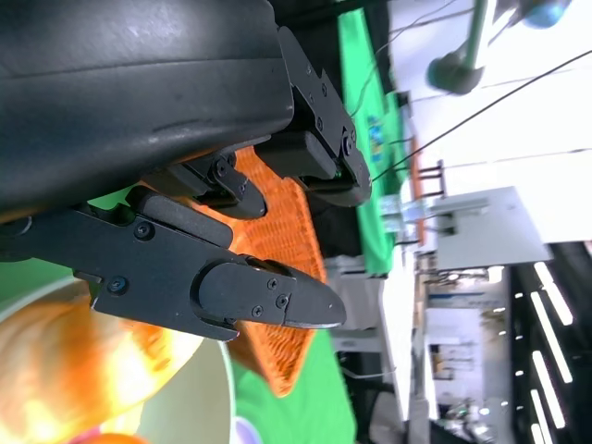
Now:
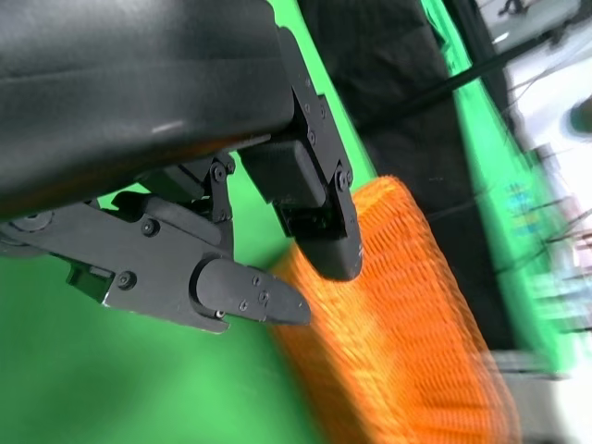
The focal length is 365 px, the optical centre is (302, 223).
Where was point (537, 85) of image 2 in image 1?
[417, 31]
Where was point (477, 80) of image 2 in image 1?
[360, 11]
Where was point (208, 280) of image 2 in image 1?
moved
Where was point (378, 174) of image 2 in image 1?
hidden
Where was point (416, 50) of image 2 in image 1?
out of view
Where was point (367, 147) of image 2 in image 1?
hidden
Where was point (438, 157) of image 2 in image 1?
hidden
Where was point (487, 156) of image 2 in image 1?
[360, 86]
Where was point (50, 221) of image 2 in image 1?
on the gripper
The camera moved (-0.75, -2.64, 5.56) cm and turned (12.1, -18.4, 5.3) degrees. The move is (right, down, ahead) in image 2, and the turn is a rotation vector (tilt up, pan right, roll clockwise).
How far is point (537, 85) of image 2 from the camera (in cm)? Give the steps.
In image 1: (417, 31)
Lens distortion: small
Corrected for the turn = (417, 31) rotated by (-12.1, 18.4, -5.3) degrees = (529, 84)
Disparity in x = 529 - 537 = -8 px, too small to triangulate
Depth ≈ 142.1 cm
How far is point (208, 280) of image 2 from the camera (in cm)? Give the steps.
In image 1: it moved, so can't triangulate
Depth ≈ 9.7 cm
